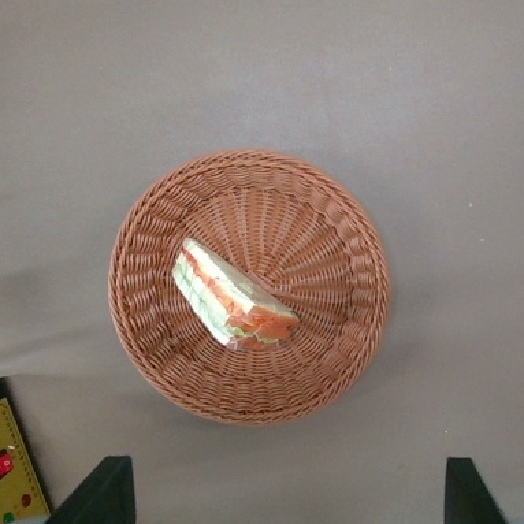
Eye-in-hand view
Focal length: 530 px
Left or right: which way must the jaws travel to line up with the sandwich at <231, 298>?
Relative to the gripper, the sandwich at <231, 298> is on the left.
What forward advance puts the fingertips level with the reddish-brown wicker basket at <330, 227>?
The forward distance from the fingertips along the approach axis to the reddish-brown wicker basket at <330, 227> is 17.2 in.
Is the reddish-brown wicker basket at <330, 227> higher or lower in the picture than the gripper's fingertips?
The reddish-brown wicker basket at <330, 227> is higher in the picture.
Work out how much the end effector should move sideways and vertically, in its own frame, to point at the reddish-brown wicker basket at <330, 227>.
To line the gripper up with the reddish-brown wicker basket at <330, 227> in its own frame, it should move 0.4 in right and 2.2 in up.
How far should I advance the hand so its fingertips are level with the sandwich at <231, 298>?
The along-axis distance from the fingertips to the sandwich at <231, 298> works out to 13.3 in.
